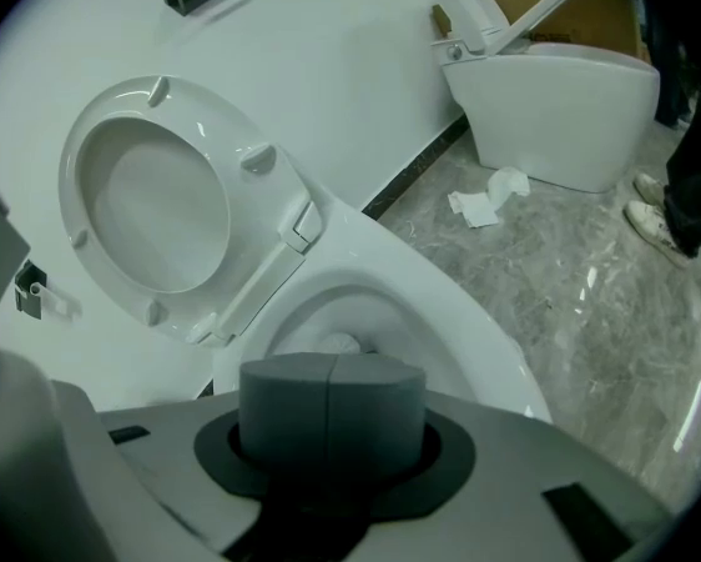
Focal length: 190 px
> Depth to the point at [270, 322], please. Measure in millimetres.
273 millimetres
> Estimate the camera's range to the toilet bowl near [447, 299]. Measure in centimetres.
13.7 centimetres
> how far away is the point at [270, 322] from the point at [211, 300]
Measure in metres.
0.098 metres
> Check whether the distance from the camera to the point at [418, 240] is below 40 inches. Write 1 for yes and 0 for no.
1
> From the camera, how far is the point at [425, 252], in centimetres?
60.5 centimetres
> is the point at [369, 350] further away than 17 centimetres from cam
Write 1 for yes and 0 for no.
1
